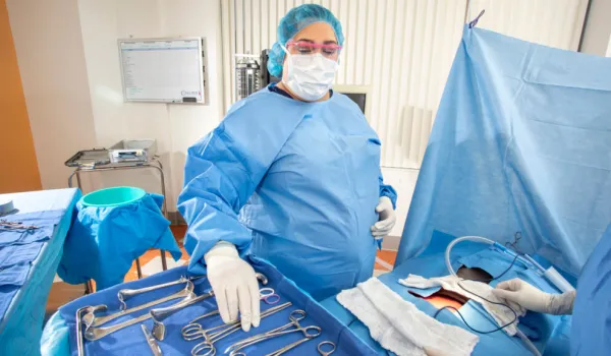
- For my depth test, please say which of the white latex glove located at (233,285) and the spot at (291,188) is the farther object.
- the spot at (291,188)
- How much is the distance from the white folded towel located at (474,288) to the spot at (291,188), in meters? Roughly is fine.
- approximately 0.6 m
- need distance the white latex glove located at (233,285) to the teal trash bin liner located at (114,235)
Measure in meters. Roughly is fine.
- approximately 1.2 m
- Which one's nearer, the teal trash bin liner or the white folded towel located at (474,288)?
- the white folded towel
